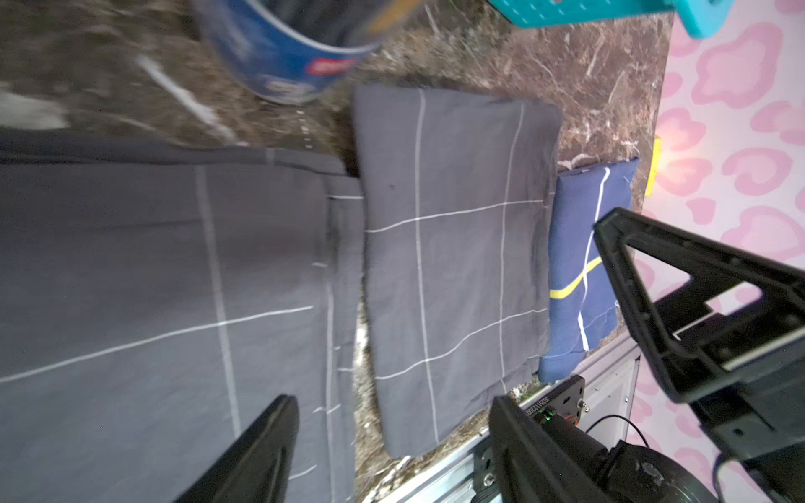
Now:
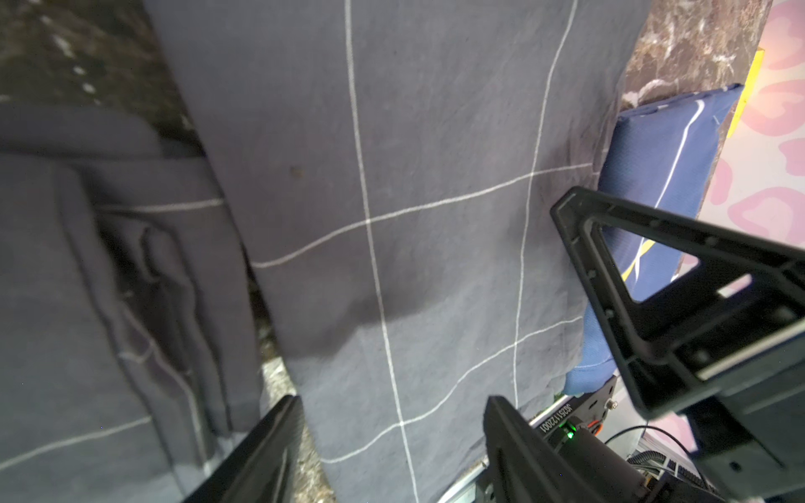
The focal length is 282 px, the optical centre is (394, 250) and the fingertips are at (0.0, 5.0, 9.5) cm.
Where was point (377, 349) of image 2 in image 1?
[416, 300]
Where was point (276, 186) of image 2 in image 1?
[383, 193]
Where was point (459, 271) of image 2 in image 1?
[464, 257]
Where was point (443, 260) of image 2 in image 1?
[455, 248]
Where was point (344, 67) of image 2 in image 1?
[414, 143]
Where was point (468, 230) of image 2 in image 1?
[469, 232]
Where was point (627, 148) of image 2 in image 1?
[562, 194]
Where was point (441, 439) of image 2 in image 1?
[452, 381]
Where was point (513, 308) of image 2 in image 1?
[498, 292]
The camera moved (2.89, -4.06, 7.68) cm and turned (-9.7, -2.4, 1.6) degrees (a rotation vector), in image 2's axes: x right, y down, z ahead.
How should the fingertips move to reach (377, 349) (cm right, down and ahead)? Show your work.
Same point in image 1: (416, 300)
Lens distortion: small
Corrected for the turn = (416, 300) rotated by (9.7, 2.4, -1.6) degrees = (428, 251)
Parallax in y = 251 - 349 = -98 px
Pixels from centre = 251 - 250 = 1 px
Depth = (focal length · move down - pixels from centre · move ahead) / parallax = (282 · (-4.06) - 1 · 7.68) / (-98) = (-1144.92 - 7.68) / (-98) = -1152.6 / (-98) = 11.8 cm
Right of the camera ≈ -0.7 cm
Down from the camera ≈ 3.8 cm
Offset = (right, down, depth) - fingertips = (-0.7, 3.8, 11.8) - (0.0, 5.0, 9.5) = (-0.7, -1.2, 2.3) cm
Is that point where the fingertips would close? no
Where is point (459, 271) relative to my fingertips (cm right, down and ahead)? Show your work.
Same point in image 1: (464, 257)
Lens distortion: small
Corrected for the turn = (464, 257) rotated by (9.7, 2.4, -1.6) degrees = (477, 207)
Parallax in y = 207 - 271 = -64 px
Pixels from centre = 207 - 250 = -43 px
Depth = (focal length · move down - pixels from centre · move ahead) / parallax = (282 · (-4.06) - (-43) · 7.68) / (-64) = (-1144.92 - (-330.24)) / (-64) = -814.68 / (-64) = 12.7 cm
Right of the camera = (x - centre x) · depth / focal length = (459 - 394) · 12.7 / 282 = 2.9 cm
Down from the camera = (y - centre y) · depth / focal length = (271 - 250) · 12.7 / 282 = 0.9 cm
Offset = (right, down, depth) - fingertips = (2.9, 0.9, 12.7) - (0.0, 5.0, 9.5) = (2.9, -4.1, 3.2) cm
Is that point where the fingertips would close? no
